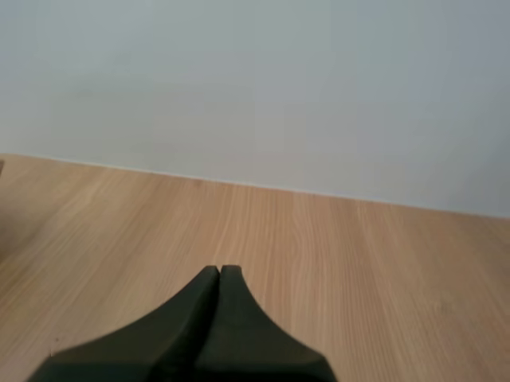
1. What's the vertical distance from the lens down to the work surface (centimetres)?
23.2
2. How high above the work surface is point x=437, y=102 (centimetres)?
14.2
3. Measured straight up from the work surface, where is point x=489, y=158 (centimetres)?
8.5
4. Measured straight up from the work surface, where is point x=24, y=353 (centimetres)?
0.0
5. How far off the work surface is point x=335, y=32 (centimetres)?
19.8
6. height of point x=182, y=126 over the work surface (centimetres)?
7.4
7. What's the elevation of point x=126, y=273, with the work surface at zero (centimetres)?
0.0
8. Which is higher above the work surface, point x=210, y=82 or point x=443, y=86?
point x=443, y=86
